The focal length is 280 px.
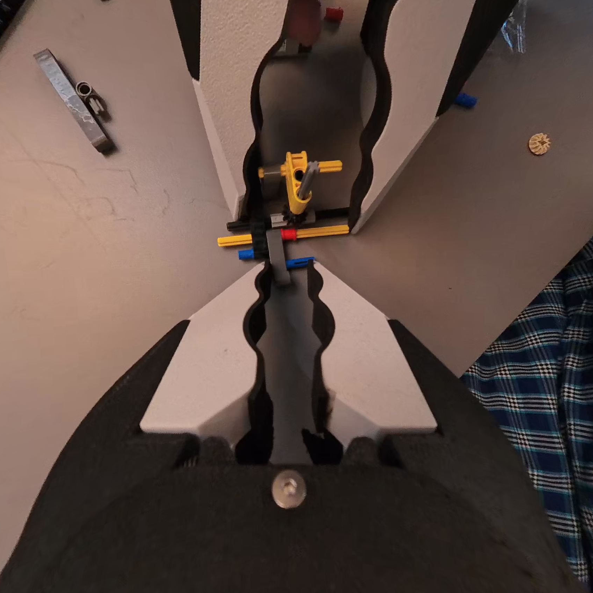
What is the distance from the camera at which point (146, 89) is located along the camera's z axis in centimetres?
14.8

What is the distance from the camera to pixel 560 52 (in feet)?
0.599

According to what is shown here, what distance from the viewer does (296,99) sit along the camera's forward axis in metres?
0.159

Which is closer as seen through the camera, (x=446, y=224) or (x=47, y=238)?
(x=47, y=238)

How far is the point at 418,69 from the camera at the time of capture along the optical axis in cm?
9.3

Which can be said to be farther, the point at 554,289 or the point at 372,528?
the point at 554,289

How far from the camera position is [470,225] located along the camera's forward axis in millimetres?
171

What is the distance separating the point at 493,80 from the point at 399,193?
97mm

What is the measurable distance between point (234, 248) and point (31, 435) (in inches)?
5.35

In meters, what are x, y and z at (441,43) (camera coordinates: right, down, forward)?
(0.045, -0.080, 0.088)

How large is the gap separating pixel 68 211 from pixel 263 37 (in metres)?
0.126

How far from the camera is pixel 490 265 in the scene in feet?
0.565

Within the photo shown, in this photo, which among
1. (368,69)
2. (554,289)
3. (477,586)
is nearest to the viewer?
(477,586)

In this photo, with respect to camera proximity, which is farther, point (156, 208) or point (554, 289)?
point (554, 289)

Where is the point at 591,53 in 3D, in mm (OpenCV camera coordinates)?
(193, -159, 186)

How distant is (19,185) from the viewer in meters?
0.138

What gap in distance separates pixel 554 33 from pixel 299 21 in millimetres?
186

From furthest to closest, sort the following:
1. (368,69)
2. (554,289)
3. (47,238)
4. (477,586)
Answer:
(554,289)
(368,69)
(47,238)
(477,586)

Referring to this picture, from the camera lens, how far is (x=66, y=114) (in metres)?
0.142

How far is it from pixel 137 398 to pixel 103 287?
0.330 feet

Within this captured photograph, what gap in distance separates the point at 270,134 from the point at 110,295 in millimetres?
122

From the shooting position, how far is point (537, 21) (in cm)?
18.1

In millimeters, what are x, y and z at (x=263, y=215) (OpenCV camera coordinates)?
(-18, -43, 149)
